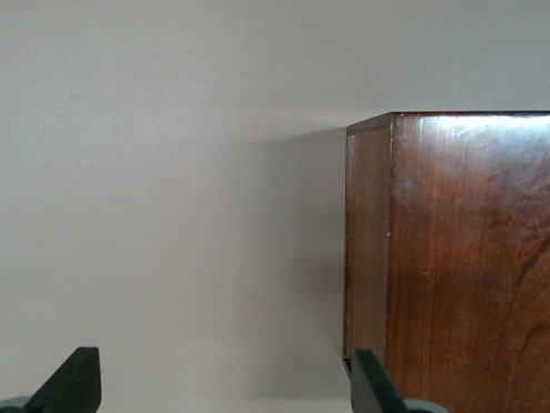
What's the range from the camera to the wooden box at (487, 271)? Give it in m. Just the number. 0.415
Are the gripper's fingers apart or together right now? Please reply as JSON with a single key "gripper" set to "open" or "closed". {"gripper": "open"}
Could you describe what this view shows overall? A glossy, reddish-brown wooden piece with a boxy shape fills the right side, in front of a plain pale wall. It casts a soft shadow to its left, and two dark gripper fingers poke in from the bottom edge.
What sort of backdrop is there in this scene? A plain, pale grey-beige wall
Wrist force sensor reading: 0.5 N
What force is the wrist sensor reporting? 0.5 N
